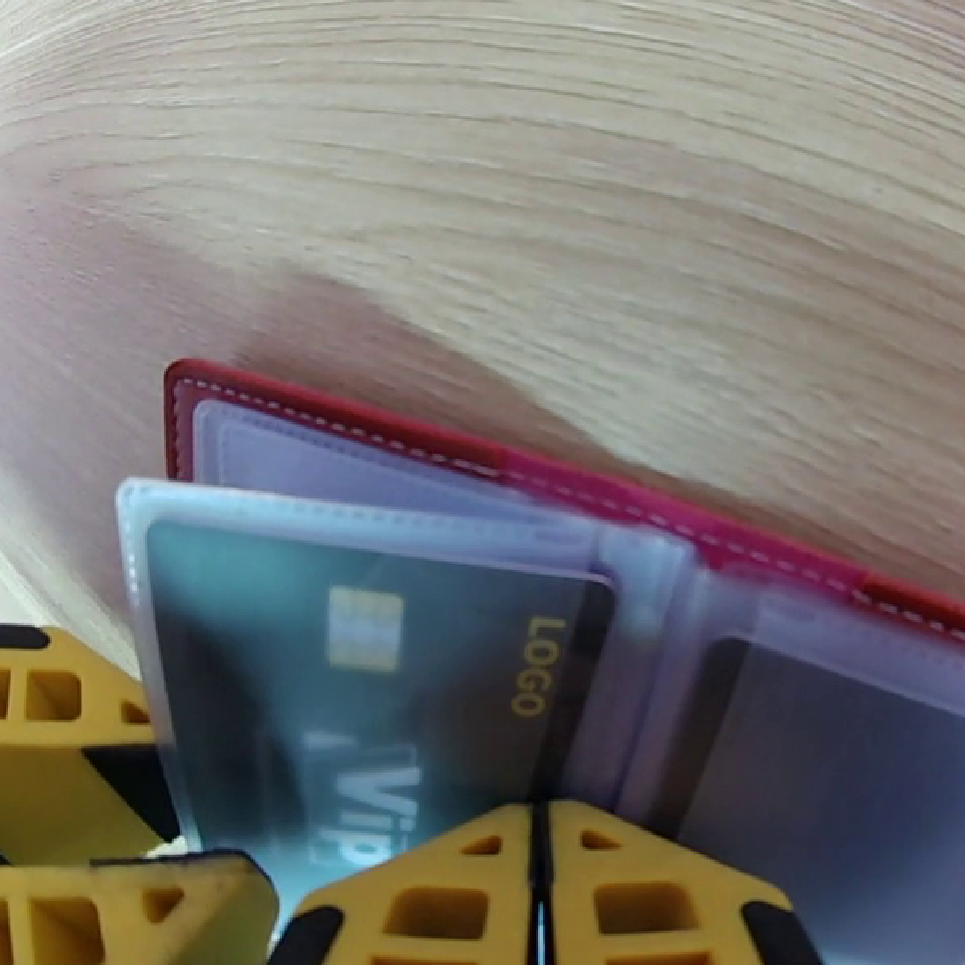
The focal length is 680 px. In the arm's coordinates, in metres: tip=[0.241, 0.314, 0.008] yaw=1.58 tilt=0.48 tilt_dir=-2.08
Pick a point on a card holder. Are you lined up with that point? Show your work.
Card holder: at (759, 619)
Where the gripper would land: (563, 810)
Error right in the picture ~ 0.024 m
Error up in the picture ~ 0.039 m
Picture right, in the arm's axes = (cos(yaw), sin(yaw)) = (cos(1.58), sin(1.58)) = (-0.009, 1.000)
Picture up, in the arm's axes = (-sin(yaw), cos(yaw)) = (-1.000, -0.009)
Move = error right * picture right + error up * picture up = 0.024 * (-0.009, 1.000) + 0.039 * (-1.000, -0.009) = (-0.039, 0.024) m
Goal = tip + move = (0.241, 0.314) + (-0.039, 0.024) = (0.202, 0.338) m
Distance to move = sqrt((-0.039)**2 + 0.024**2) = 0.046 m
Lined up (within 0.02 m)? 0.046 >= 0.02, so no
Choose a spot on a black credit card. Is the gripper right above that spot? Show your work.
Black credit card: at (364, 698)
Where the gripper would land: (563, 810)
Error right in the picture ~ -0.020 m
Error up in the picture ~ 0.025 m
Picture right, in the arm's axes = (cos(yaw), sin(yaw)) = (cos(1.58), sin(1.58)) = (-0.009, 1.000)
Picture up, in the arm's axes = (-sin(yaw), cos(yaw)) = (-1.000, -0.009)
Move = error right * picture right + error up * picture up = -0.020 * (-0.009, 1.000) + 0.025 * (-1.000, -0.009) = (-0.025, -0.020) m
Goal = tip + move = (0.241, 0.314) + (-0.025, -0.020) = (0.216, 0.294) m
Distance to move = sqrt((-0.025)**2 + (-0.020)**2) = 0.032 m
Lined up (within 0.02 m)? 0.032 >= 0.02, so no
